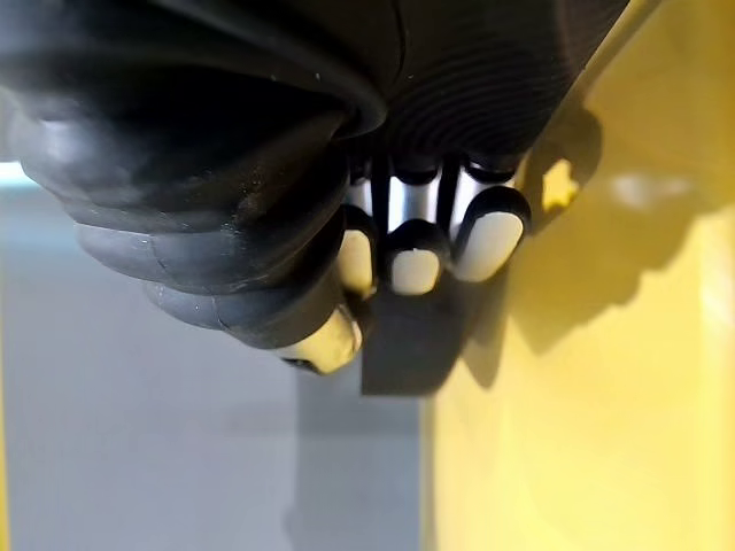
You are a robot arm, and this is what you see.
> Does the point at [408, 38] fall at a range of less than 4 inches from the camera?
Yes.
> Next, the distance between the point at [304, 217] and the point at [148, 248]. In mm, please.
Close to 28 millimetres.
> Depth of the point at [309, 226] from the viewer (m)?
It's roughly 0.068 metres from the lens.
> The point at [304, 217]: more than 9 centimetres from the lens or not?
No.
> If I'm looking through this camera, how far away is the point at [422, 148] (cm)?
The camera is 9.9 centimetres from the point at [422, 148].
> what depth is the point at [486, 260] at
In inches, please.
Around 4.8 inches.
